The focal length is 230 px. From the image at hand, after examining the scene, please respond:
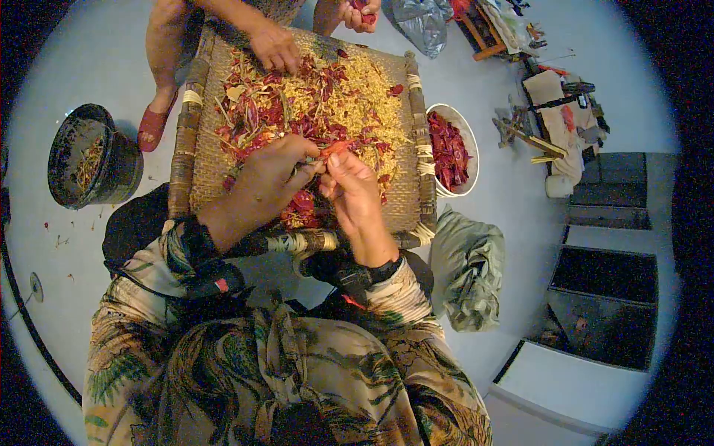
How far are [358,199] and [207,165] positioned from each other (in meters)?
0.284

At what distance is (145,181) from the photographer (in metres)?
0.516

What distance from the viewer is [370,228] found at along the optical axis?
0.313 m

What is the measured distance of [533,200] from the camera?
5.593 ft

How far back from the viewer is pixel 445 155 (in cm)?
61.0

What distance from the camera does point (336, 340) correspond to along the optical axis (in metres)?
0.244

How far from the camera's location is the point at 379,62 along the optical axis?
550mm

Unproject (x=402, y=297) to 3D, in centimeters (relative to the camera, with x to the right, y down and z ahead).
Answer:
(9.4, 12.0, 33.4)

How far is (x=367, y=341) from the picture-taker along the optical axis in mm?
250

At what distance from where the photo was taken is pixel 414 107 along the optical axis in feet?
1.758

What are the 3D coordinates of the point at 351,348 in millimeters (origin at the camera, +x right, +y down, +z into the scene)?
(11, 146, 233)

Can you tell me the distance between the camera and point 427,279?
425 mm

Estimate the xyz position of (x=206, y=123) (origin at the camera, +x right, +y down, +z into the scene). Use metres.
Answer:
(-0.253, -0.182, 0.346)
